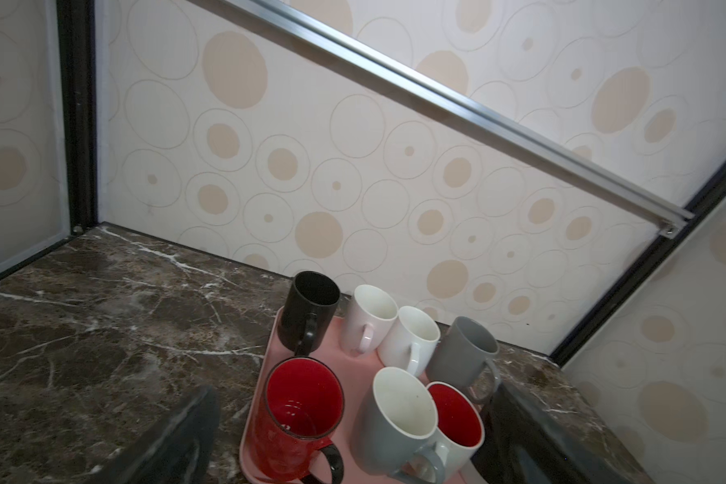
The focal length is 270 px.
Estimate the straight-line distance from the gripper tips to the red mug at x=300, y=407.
29.8 cm.

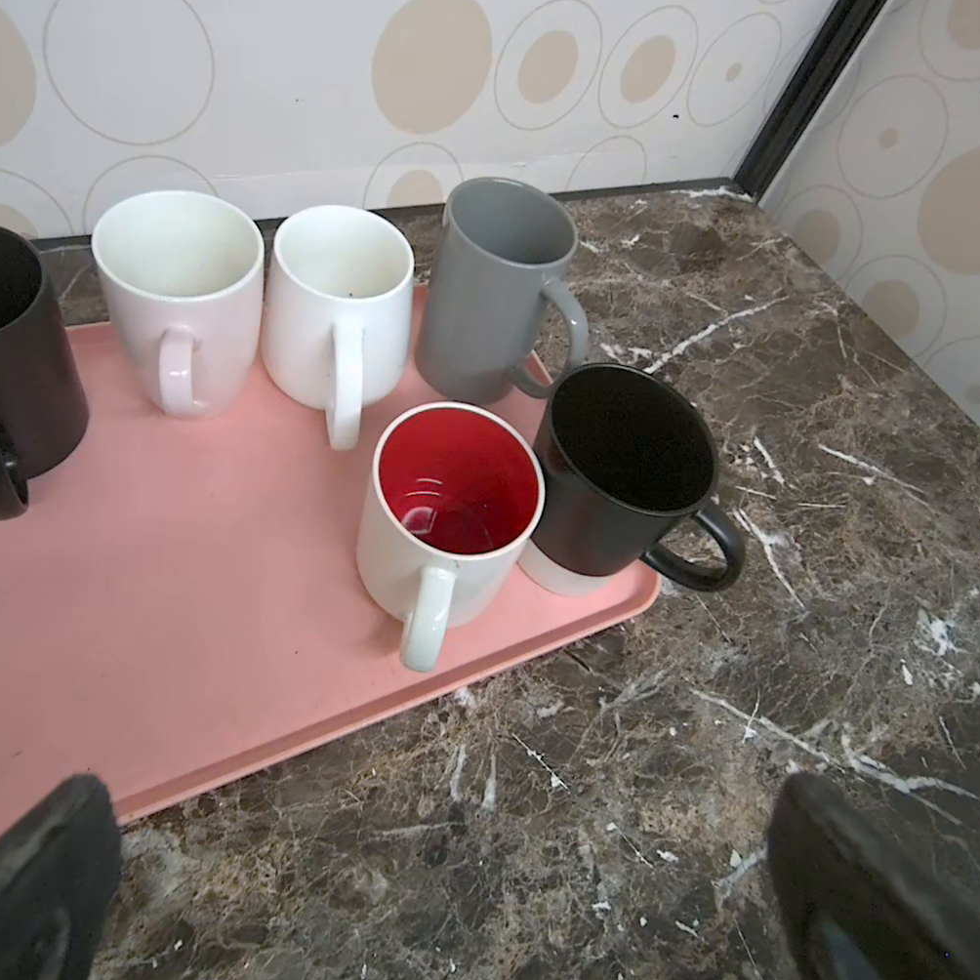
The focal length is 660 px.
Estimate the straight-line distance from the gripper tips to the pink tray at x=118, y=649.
26.9 cm.

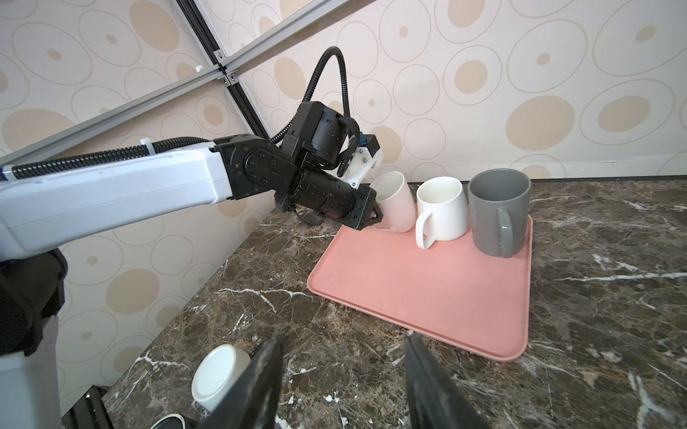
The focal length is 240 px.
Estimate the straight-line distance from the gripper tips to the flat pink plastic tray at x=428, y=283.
35.8 cm.

